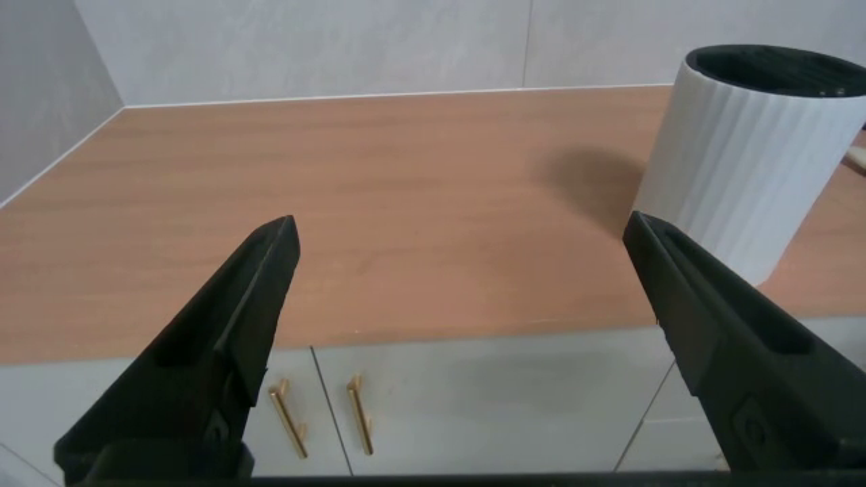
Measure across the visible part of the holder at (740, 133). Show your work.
Real size ≈ 14.1 cm
Endpoints: (673, 92), (825, 186)
Apparent size = √((825 − 673)² + (186 − 92)²) = 179 px
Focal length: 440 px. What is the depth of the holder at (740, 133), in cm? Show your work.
Distance from the camera = focal length × real size / apparent size = 440 × 14.1 / 179 = 34.7 cm
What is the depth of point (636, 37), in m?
0.80
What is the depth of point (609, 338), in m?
0.42
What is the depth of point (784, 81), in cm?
34.8
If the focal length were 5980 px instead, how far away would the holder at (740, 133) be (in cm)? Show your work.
Distance from the camera = focal length × real size / apparent size = 5980 × 14.1 / 179 = 471.1 cm
